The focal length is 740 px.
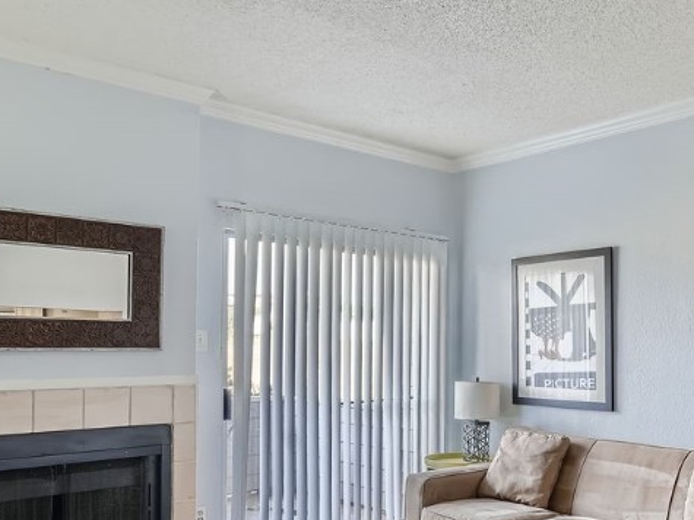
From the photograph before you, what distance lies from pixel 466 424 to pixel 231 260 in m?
1.88

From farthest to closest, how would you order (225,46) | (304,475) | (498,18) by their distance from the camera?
1. (304,475)
2. (225,46)
3. (498,18)

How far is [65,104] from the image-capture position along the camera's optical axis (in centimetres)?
413

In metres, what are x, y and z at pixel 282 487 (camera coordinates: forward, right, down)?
(4.51, -0.37, 1.36)

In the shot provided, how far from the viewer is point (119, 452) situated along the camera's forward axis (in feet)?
13.2

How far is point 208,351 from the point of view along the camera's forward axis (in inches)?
175

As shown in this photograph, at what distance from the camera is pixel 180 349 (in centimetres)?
425

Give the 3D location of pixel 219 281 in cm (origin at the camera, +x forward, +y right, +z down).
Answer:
(453, -67, 15)

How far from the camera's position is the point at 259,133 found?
4.80 metres

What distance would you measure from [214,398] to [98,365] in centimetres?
66

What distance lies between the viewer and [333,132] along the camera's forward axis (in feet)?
16.4

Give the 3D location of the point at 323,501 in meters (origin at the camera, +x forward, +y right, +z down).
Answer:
(4.64, -0.14, 1.50)

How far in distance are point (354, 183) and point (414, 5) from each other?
2.03m

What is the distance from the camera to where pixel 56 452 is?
3.86m

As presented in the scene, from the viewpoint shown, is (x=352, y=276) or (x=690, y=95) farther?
(x=352, y=276)

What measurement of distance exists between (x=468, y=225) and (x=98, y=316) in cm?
256

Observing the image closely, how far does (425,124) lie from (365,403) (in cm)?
179

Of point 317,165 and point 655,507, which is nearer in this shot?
point 655,507

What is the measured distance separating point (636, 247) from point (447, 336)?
1.66m

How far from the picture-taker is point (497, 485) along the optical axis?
4.22m

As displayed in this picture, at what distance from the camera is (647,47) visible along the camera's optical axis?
3.30m

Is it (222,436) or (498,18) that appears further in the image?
(222,436)

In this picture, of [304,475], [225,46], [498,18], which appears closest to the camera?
[498,18]
